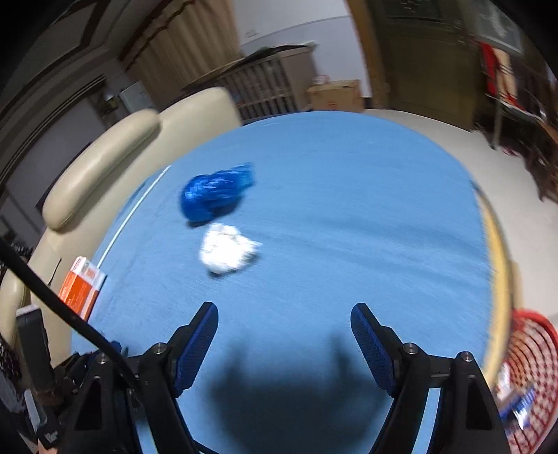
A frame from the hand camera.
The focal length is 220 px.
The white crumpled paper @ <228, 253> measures 5.7 centimeters across.
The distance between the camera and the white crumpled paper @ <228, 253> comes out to 21.3 centimeters.
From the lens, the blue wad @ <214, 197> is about 27.9 centimeters away.
